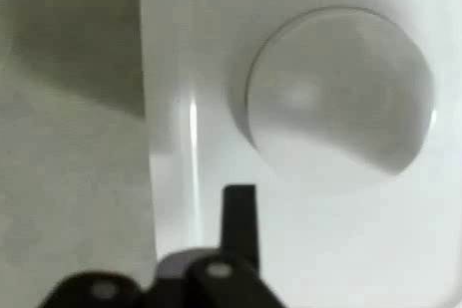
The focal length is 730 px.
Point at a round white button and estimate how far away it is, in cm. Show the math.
Location: (338, 81)
Edges: (341, 8), (341, 189)
Span in pixels = 189 − 8 = 181 px
Actual span ≈ 5.1 cm
Distance from the camera = focal length × actual span ÷ span in pixels = 730 × 5.1 ÷ 181 = 20.6 cm
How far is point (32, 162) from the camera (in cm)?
37.9
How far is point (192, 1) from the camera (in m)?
0.203
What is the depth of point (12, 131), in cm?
37.2
